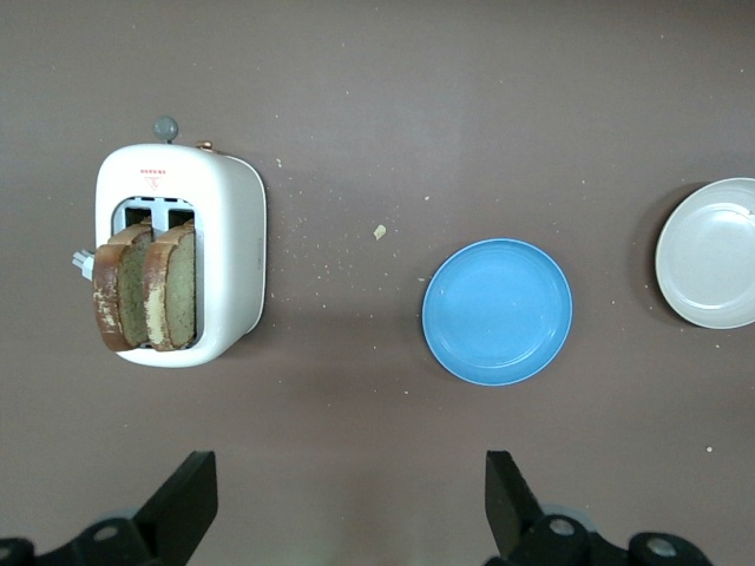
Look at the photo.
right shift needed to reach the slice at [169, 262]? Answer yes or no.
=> no
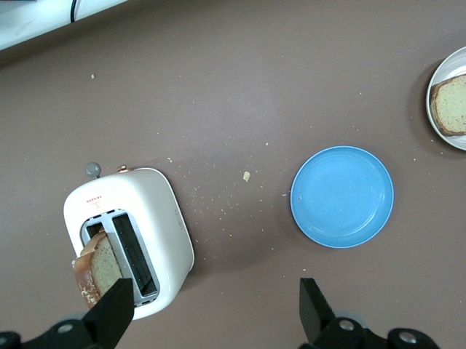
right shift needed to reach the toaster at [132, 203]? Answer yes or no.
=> no
